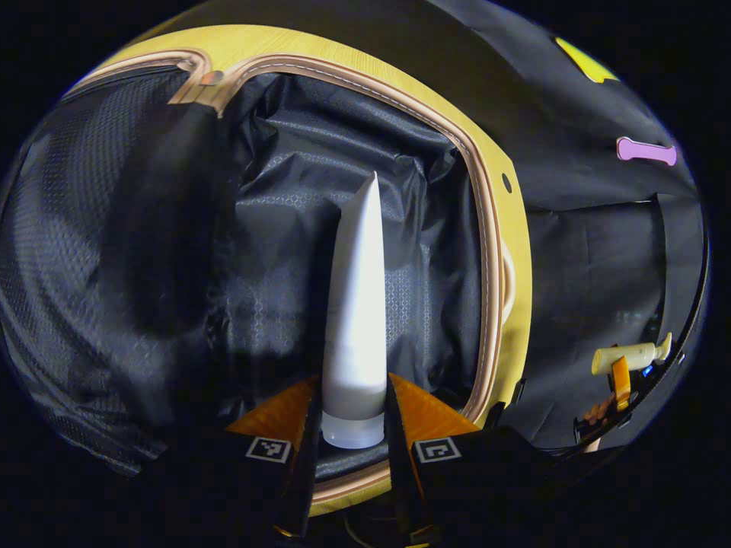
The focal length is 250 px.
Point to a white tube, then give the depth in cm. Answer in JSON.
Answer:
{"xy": [355, 304], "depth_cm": 11.4}

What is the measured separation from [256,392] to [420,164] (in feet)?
0.824

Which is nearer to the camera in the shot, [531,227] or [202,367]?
[202,367]

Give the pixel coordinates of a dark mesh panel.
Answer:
(63,251)

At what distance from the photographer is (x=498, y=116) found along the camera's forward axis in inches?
12.71

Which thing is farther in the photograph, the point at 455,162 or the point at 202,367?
the point at 455,162

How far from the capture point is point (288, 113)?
122 mm

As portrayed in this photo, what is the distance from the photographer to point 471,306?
19.4 centimetres

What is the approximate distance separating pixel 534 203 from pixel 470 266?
71.4 cm

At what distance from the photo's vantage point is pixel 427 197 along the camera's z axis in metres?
0.222

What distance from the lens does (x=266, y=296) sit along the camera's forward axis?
12.9 centimetres

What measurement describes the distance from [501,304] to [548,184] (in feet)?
2.216

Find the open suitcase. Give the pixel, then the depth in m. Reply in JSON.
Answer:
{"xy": [491, 251], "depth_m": 0.181}

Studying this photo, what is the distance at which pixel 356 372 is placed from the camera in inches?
4.17

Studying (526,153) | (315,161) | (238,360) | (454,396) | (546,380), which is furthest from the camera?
(546,380)

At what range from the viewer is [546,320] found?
0.758 m

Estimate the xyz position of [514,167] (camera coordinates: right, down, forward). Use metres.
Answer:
(0.421, -0.342, 0.523)

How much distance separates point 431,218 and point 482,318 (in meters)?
0.114

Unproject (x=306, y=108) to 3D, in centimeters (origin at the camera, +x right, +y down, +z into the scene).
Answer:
(-3.9, -12.9, 12.4)

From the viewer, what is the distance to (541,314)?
2.544ft
